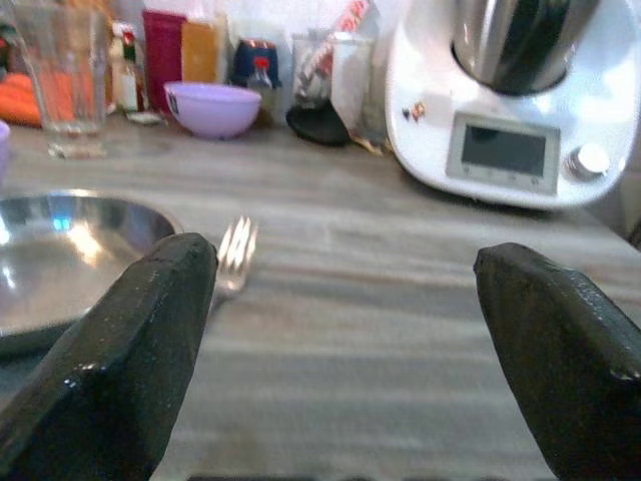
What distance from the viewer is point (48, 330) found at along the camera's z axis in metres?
0.171

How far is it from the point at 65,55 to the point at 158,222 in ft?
0.847

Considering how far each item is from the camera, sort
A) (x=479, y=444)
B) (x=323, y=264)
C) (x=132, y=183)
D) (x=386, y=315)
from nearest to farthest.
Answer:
(x=479, y=444) < (x=386, y=315) < (x=323, y=264) < (x=132, y=183)

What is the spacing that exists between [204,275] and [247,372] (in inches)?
4.80

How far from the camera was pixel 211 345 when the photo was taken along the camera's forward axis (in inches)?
8.28

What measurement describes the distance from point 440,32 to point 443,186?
211mm

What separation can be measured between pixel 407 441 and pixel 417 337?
73 mm

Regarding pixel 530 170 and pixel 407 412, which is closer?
pixel 407 412

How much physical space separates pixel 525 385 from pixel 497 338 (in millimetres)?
15

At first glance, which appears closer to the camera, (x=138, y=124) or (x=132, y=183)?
(x=132, y=183)

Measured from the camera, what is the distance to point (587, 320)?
0.215ft

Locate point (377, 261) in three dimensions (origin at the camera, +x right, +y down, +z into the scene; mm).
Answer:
(44, 22, 315)

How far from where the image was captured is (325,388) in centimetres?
19.4

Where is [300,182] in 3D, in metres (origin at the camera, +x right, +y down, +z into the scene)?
(-0.023, -0.057, 0.463)

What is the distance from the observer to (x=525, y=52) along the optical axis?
1.432 ft

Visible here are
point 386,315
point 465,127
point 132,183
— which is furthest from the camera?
point 465,127

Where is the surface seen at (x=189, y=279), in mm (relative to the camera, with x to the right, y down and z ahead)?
(-26, 9, 80)

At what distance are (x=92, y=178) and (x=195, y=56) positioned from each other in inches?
13.31

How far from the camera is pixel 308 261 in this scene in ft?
0.991

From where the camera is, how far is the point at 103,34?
41.2 centimetres

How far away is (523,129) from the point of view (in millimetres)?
459

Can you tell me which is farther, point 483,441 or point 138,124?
point 138,124

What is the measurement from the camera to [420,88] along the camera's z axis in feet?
1.591
